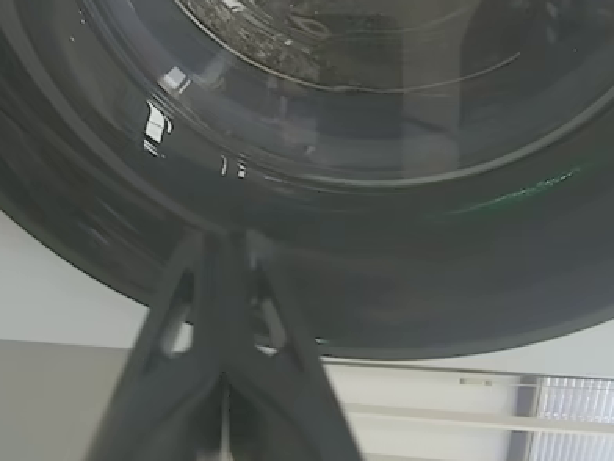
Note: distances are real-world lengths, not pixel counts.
Distance (the spot at pixel [149, 80], the spot at pixel [422, 72]):
138 millimeters
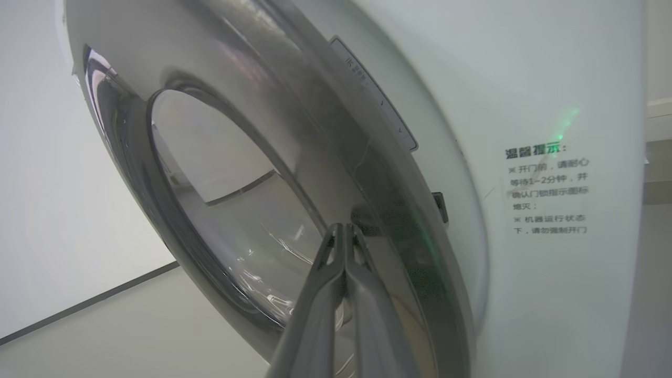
Distance (the spot at pixel [586, 69], the spot at pixel [439, 71]):
48 millimeters
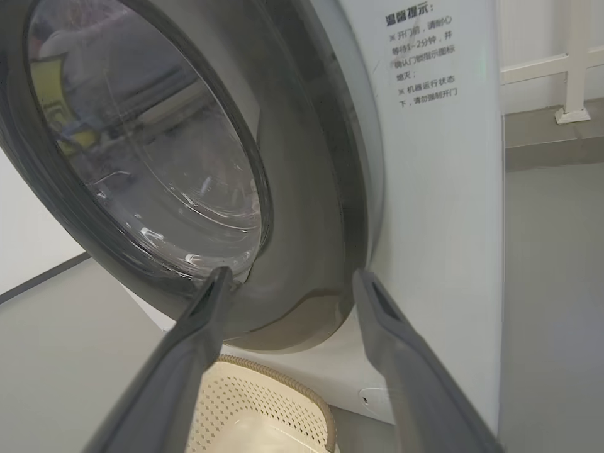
Distance (the spot at pixel [48, 153], the spot at pixel [566, 345]):
758 millimeters
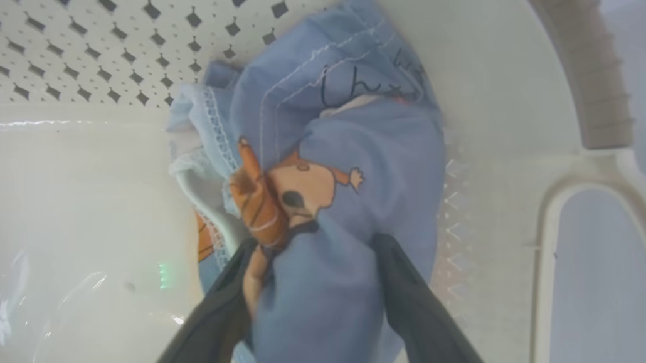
Distance (the spot at pixel [19, 249], the spot at pixel [150, 258]):
62 millimeters
